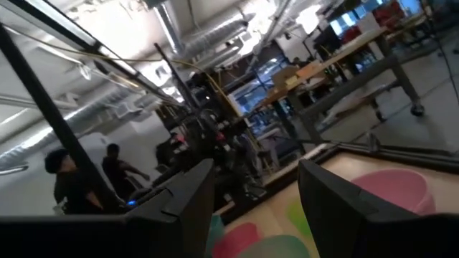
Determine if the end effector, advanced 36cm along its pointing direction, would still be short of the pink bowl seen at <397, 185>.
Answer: nope
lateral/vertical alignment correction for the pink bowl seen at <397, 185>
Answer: The offset is 25.5cm to the right and 15.7cm down.
